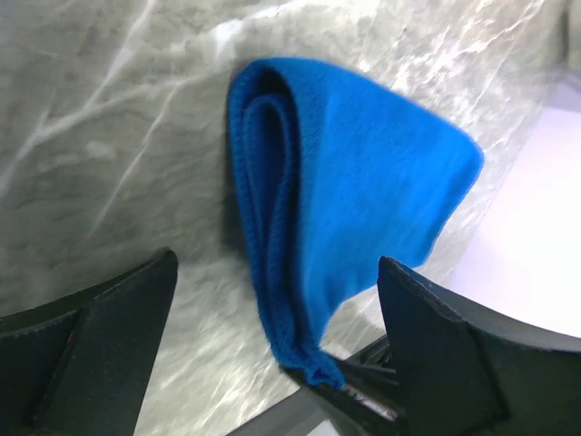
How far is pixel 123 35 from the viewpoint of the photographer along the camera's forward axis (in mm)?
99

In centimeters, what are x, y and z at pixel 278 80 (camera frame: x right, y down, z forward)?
(-0.4, -5.4, 13.8)

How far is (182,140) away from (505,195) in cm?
74.5

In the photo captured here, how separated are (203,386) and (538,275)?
0.70m

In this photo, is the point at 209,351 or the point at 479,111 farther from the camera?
the point at 479,111

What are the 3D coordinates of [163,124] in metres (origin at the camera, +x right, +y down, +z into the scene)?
(-0.043, -0.033, 0.121)

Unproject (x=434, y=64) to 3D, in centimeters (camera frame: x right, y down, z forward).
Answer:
(10.0, -10.8, 24.4)

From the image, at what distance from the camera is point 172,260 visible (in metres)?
0.15

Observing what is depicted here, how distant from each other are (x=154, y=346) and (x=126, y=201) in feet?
0.17

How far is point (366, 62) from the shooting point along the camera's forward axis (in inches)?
7.33

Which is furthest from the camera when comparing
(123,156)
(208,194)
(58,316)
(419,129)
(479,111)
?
(479,111)

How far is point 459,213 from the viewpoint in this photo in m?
0.52

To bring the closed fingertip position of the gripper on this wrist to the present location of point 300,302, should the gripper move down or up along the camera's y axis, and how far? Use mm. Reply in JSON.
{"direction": "down", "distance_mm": 19}

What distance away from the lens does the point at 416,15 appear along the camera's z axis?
19.9cm

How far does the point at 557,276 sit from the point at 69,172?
31.68 inches

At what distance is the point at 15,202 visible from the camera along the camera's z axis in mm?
99

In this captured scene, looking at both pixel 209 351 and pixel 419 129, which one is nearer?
pixel 209 351

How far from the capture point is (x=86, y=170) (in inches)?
4.30

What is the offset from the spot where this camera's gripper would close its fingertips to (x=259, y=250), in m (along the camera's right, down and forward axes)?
(-0.007, -0.005, 0.007)

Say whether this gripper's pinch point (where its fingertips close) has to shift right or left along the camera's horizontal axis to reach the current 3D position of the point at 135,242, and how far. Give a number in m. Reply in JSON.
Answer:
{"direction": "left", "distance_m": 0.053}

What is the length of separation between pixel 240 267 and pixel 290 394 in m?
0.22

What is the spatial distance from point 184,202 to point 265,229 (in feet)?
0.12

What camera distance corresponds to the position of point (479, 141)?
1.373 feet

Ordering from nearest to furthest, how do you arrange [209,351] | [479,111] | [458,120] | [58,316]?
[58,316], [209,351], [458,120], [479,111]

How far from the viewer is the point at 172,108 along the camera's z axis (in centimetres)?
12.0

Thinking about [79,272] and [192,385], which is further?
[192,385]

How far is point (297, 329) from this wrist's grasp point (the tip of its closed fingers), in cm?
3.4
